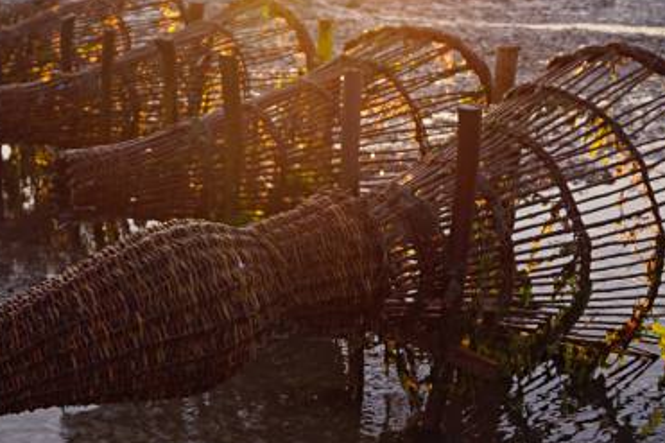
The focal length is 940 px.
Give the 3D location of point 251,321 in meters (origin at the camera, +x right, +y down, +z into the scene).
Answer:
(-0.54, 0.66, 6.22)

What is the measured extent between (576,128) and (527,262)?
1.50 metres

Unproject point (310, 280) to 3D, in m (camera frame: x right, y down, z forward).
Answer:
(-0.16, 0.42, 6.75)

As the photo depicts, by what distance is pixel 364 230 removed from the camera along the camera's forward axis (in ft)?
23.2

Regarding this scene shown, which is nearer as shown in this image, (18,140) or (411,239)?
(411,239)

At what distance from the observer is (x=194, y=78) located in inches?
539

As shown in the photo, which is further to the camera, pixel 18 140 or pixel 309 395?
pixel 18 140

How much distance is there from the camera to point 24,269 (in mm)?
10879

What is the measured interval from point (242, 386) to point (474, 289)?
7.15 ft

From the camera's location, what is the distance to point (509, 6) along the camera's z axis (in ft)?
137

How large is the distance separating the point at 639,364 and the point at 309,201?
12.4 feet

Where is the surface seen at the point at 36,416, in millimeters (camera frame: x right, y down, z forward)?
(-2360, 1559, 7375)

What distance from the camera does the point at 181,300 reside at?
5.87 metres

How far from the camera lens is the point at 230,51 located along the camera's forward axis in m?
14.0

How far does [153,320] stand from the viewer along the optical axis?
576 cm

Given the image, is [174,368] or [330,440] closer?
[174,368]

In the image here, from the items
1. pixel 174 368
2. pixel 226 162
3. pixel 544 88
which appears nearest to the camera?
pixel 174 368

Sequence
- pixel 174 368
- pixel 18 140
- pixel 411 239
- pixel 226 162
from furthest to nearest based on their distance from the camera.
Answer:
1. pixel 18 140
2. pixel 226 162
3. pixel 411 239
4. pixel 174 368

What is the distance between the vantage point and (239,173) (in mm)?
10237

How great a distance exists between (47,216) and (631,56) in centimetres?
835

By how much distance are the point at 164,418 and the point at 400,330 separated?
2019 mm

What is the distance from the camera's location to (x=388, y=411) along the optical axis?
315 inches

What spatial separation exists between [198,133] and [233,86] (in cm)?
74
